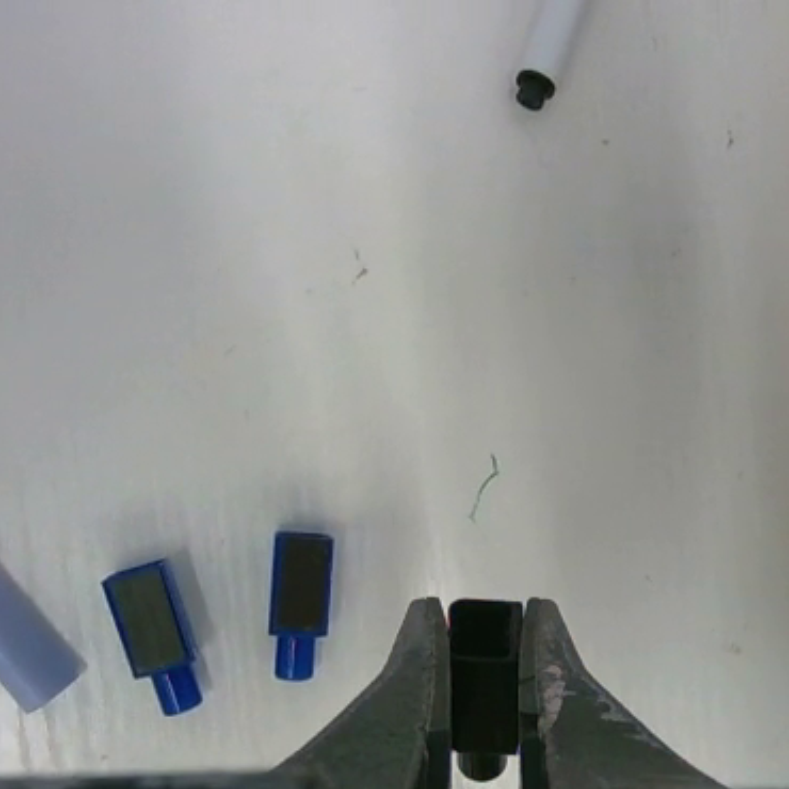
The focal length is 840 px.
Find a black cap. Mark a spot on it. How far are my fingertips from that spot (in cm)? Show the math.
Where the fingertips would meet: pixel (490, 617), depth ≈ 14.9 cm
Black cap: pixel (487, 666), depth ≈ 13.1 cm
Ahead = object depth − fingertip depth = 13.1 − 14.9 = -1.8 cm
Right of the fingertips ≈ 0.0 cm
Down from the fingertips ≈ 0.5 cm
Straight-line distance = √(ahead² + right² + down²) = √((-1.8)² + 0.0² + 0.5²) = 1.9 cm
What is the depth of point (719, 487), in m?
0.224
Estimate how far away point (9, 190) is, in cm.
17.3
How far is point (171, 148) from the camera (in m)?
0.181
